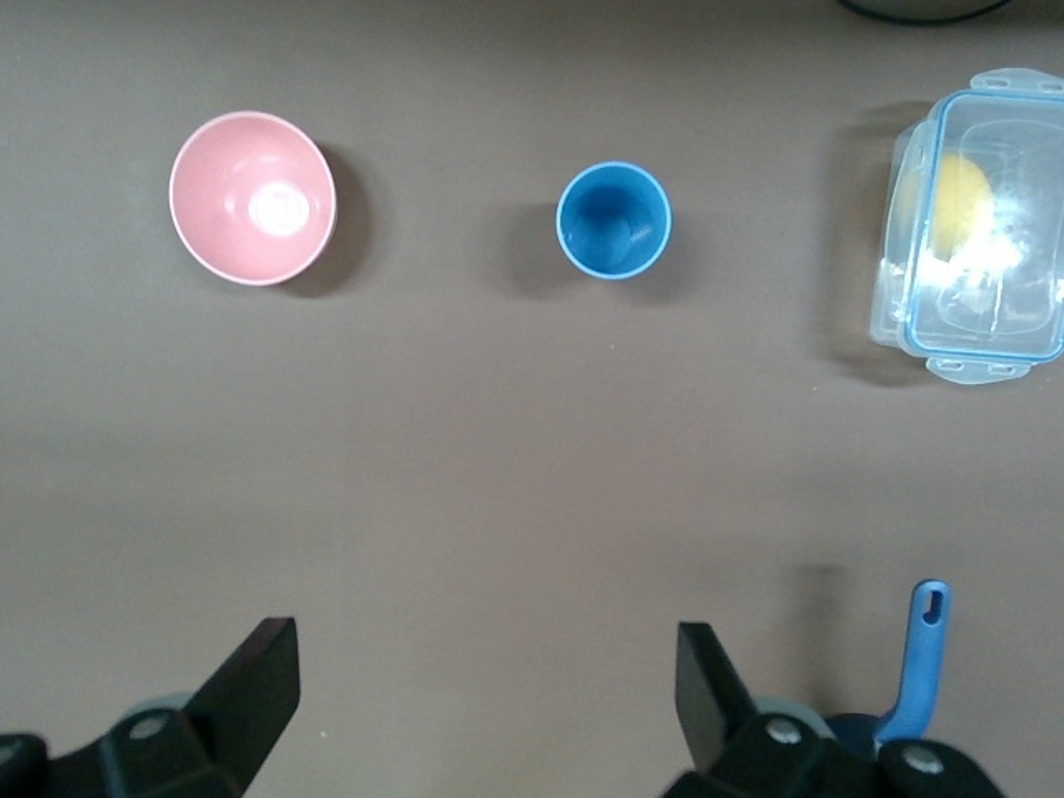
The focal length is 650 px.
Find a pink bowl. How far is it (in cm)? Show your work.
Location: (253, 192)
Opposite edges: (194, 256), (309, 140)
Size in pixels = √((309 - 194)² + (256 - 140)²) = 163 px
Physical size ≈ 13.6 cm
Depth = focal length × physical size / size in pixels = 650 × 13.6 / 163 = 54.2 cm
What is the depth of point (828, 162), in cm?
55.9
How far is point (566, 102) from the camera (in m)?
0.56
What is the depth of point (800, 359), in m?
0.58
